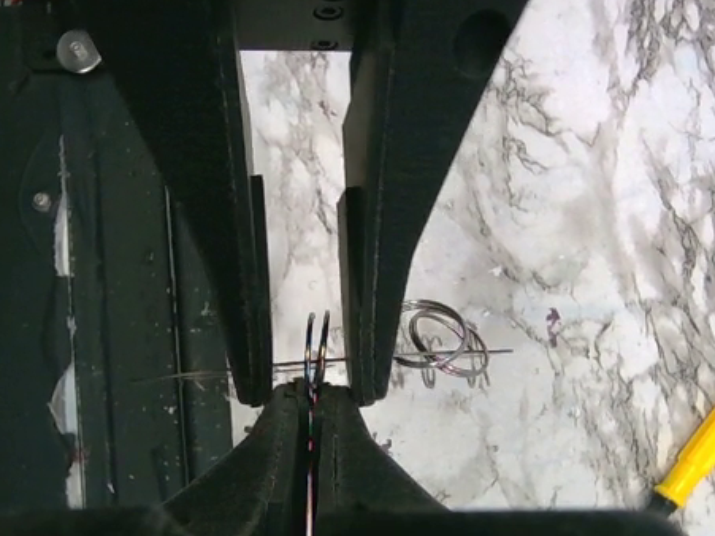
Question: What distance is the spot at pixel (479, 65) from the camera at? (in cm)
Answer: 9.0 centimeters.

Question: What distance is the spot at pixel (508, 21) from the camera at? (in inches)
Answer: The depth is 3.4 inches.

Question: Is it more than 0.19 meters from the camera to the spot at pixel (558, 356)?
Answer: Yep

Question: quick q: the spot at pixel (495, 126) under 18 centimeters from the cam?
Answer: Nope

